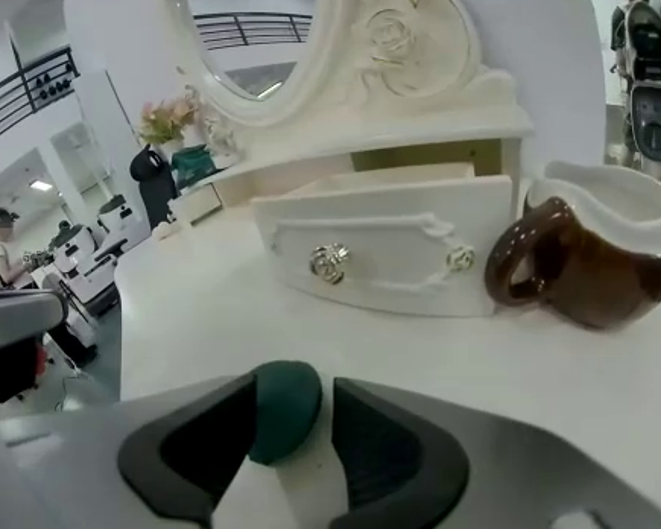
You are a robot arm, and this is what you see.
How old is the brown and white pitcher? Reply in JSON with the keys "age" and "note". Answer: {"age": null, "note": "The photo can't show how old the pitcher is."}
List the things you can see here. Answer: A white vanity with a mirror and drawer, a brown and white pitcher, flowers, a dark green rounded object, gripper fingers, a railing and part of a person.
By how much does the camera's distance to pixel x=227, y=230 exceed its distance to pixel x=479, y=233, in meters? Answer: 0.289 m
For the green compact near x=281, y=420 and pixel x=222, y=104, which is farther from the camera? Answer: Pixel x=222, y=104
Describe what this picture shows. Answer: A gripper's dark fingers are at a dark green rounded object over a white vanity table with an open drawer, a mirror and a brown and white pitcher, with a bright room behind.
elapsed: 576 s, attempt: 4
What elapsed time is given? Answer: 576 s
